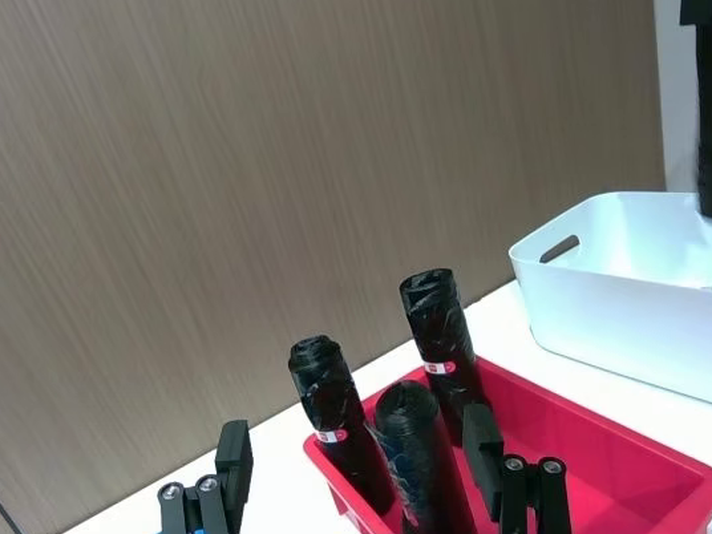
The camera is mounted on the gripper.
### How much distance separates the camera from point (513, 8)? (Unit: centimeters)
I'd estimate 65 centimeters.

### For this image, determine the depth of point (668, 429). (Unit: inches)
Approximately 17 inches.

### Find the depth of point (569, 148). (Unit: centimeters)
Approximately 75 centimeters.

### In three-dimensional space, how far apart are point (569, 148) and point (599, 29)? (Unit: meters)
Roughly 0.17 meters in a straight line.

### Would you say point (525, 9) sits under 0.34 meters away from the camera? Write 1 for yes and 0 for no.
0

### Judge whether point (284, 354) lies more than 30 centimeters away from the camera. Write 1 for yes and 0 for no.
1

